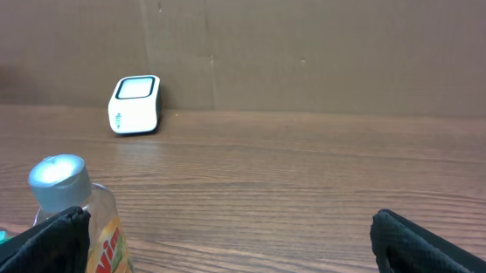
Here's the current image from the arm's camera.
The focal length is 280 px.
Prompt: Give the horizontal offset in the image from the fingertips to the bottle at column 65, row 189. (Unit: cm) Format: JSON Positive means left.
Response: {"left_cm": 10.2}

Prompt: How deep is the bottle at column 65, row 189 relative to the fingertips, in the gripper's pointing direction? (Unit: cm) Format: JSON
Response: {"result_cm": 6.2}

